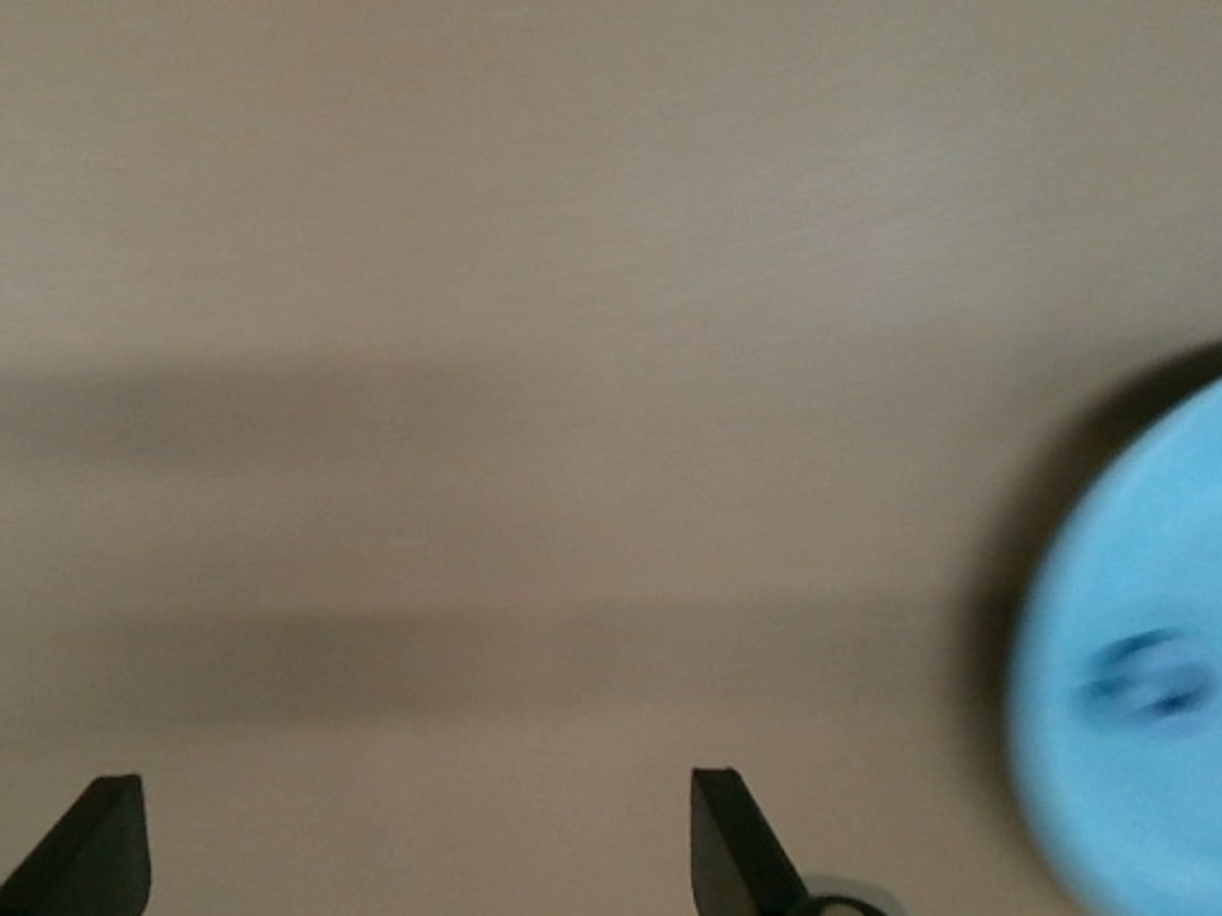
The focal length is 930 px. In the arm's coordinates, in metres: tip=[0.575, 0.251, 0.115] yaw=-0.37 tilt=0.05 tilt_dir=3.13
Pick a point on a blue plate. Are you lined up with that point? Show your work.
Blue plate: at (1144, 833)
Where the gripper would land: (456, 596)
Gap right in the image ≈ 0.206 m
Gap up in the image ≈ -0.072 m
Image right, in the arm's axes = (cos(yaw), sin(yaw)) = (cos(-0.37), sin(-0.37)) = (0.932, -0.362)
Image up, in the arm's axes = (-sin(yaw), cos(yaw)) = (0.362, 0.932)
Move = gap right × image right + gap up × image up = 0.206 × (0.932, -0.362) + (-0.072) × (0.362, 0.932) = (0.166, -0.142) m
New position = tip + move = (0.575, 0.251) + (0.166, -0.142) = (0.741, 0.109) m
Distance to move = √(0.166² + (-0.142)²) = 0.218 m
Lined up (within 0.02 m)? 0.218 ≥ 0.02, so no
